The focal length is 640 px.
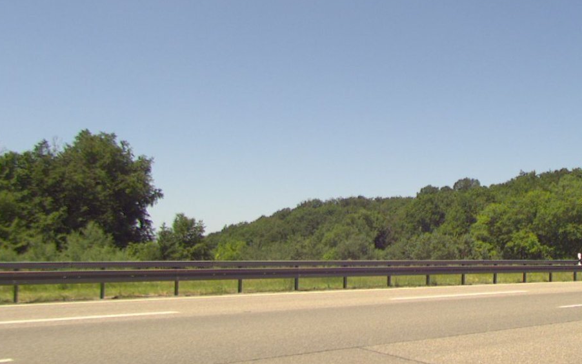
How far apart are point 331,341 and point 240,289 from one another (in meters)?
10.9

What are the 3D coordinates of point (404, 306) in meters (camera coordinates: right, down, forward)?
(2.61, 2.72, 14.21)

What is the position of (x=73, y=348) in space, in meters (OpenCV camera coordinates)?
(-2.88, 2.16, 8.85)

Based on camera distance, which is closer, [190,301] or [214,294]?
[190,301]

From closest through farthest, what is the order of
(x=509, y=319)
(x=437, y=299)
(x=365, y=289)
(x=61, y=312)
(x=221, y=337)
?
(x=221, y=337) < (x=509, y=319) < (x=61, y=312) < (x=437, y=299) < (x=365, y=289)

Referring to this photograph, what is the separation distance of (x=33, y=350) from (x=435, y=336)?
562cm

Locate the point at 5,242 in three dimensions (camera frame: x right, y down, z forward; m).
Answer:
(-34.06, 7.18, 81.77)

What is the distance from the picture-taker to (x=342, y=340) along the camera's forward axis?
920 cm

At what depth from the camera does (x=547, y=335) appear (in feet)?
31.8

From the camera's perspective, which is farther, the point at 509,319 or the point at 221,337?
the point at 509,319

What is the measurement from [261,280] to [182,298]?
23.0ft

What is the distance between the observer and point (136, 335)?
9.96m

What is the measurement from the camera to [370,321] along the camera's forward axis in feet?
37.6

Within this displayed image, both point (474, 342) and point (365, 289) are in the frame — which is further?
point (365, 289)

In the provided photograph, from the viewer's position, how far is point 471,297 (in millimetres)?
16706

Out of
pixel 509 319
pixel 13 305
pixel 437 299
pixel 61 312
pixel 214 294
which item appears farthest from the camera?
pixel 214 294

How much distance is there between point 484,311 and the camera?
13126mm

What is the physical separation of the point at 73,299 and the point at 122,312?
3.80 m

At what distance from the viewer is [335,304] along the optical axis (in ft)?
48.3

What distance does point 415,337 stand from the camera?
9.44 meters

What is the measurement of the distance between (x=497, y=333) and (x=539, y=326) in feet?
4.31

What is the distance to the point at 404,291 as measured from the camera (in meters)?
18.9

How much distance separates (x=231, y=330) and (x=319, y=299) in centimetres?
571
